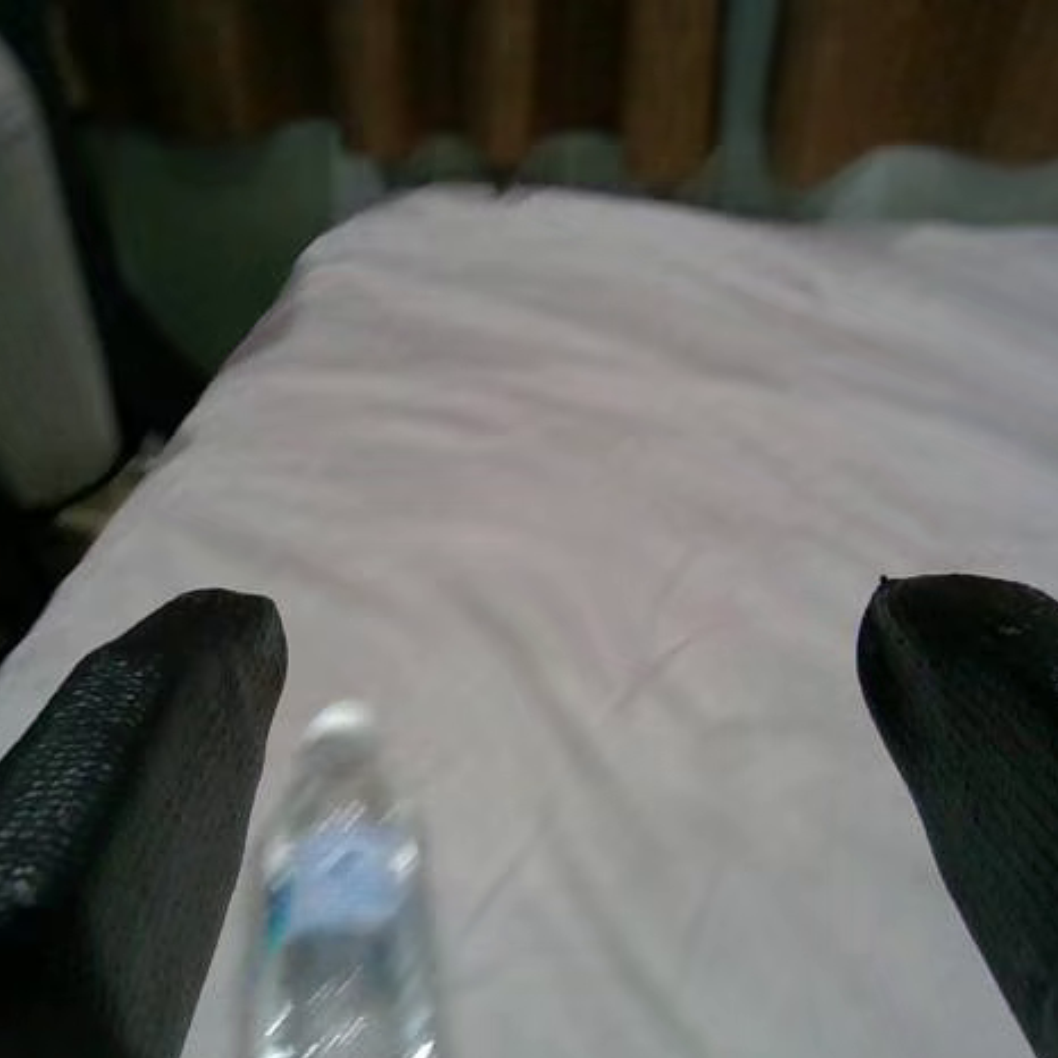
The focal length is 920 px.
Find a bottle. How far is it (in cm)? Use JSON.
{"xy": [343, 1011], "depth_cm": 31.5}
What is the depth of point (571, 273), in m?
0.793
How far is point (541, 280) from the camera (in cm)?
78.6
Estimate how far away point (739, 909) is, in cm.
34.6
